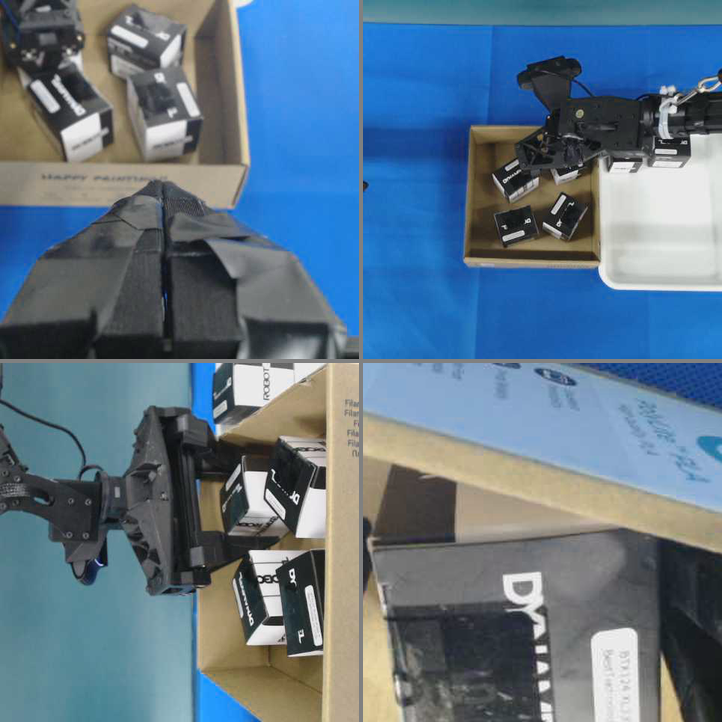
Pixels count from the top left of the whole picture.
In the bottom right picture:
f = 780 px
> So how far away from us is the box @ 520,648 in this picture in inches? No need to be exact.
The camera's distance to the box @ 520,648 comes out to 6 inches.
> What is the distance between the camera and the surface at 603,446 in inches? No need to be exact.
The scene depth at the surface at 603,446 is 5 inches.
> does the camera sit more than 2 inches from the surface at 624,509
yep
